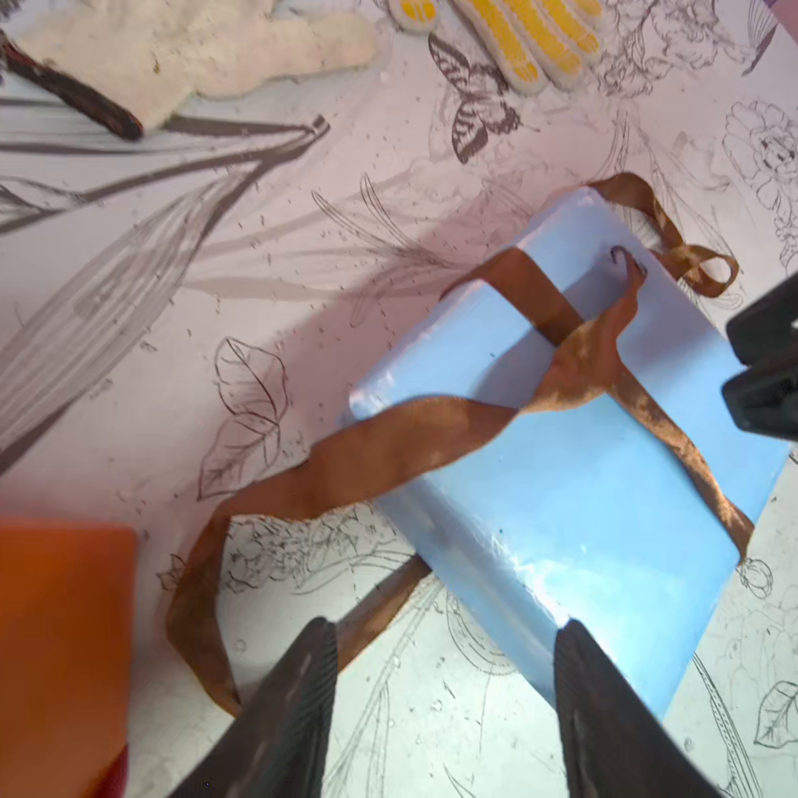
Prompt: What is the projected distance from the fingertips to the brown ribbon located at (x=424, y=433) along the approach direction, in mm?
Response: 46

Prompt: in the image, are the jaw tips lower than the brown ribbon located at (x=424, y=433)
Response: yes

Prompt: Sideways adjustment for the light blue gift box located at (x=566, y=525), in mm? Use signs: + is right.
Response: +35

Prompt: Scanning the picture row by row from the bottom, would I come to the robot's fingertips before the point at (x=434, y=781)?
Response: no

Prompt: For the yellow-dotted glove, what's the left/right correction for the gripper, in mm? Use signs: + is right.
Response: +56

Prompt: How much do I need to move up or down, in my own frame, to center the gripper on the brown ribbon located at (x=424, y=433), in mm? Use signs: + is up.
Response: +20

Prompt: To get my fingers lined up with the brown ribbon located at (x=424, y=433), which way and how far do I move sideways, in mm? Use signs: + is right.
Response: -8

